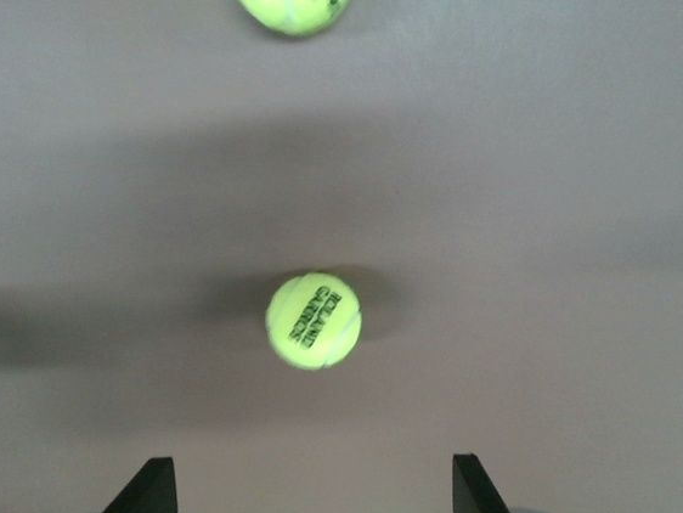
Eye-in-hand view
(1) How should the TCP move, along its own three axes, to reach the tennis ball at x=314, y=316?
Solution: 0.4 inches to the left; 1.0 inches up; 6.4 inches forward
